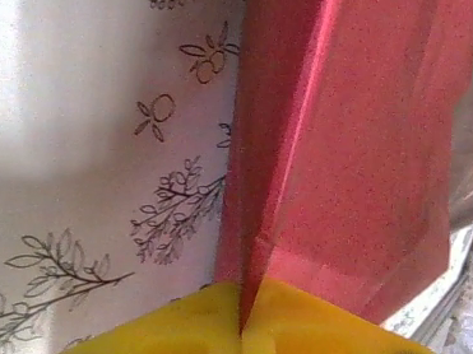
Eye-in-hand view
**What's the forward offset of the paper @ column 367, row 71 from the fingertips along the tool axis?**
Looks like 74 mm.

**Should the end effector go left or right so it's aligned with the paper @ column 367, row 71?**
Right, that's it.

